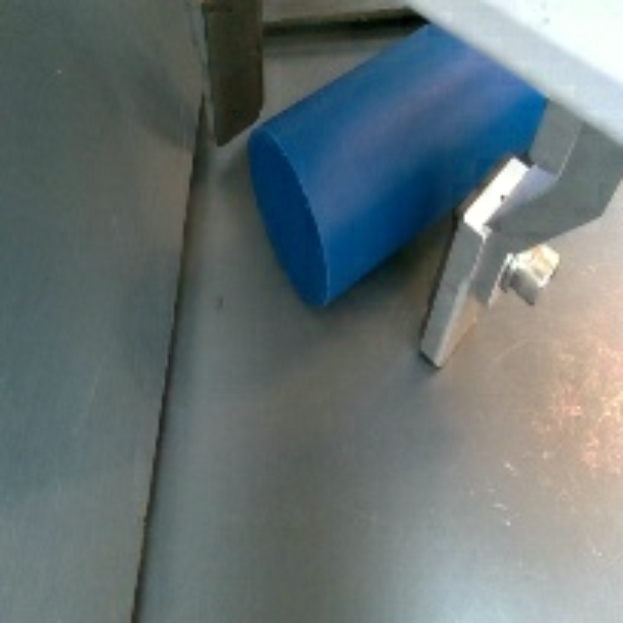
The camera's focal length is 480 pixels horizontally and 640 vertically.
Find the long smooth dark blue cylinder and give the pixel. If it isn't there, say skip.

(386, 169)

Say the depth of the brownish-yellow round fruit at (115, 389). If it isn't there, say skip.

skip

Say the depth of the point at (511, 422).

5 inches.

